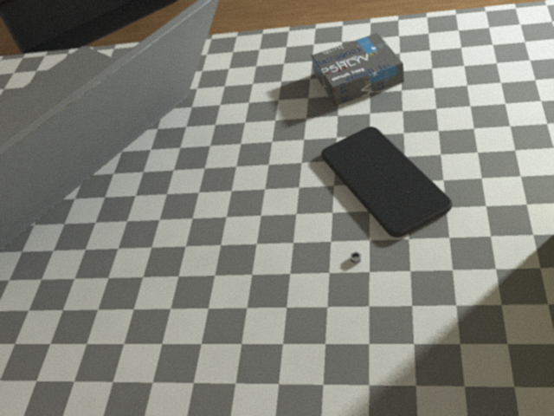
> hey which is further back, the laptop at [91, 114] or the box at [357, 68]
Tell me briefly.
The farther one is the box.
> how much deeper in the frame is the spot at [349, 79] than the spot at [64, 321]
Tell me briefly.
122 mm behind.
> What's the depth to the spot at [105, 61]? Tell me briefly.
Close to 872 mm.
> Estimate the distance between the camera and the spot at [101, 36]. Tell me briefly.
It's 2570 mm away.
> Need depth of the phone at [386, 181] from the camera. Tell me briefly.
I'd say 636 mm.
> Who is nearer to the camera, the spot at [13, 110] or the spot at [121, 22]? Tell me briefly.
Going with the spot at [13, 110].
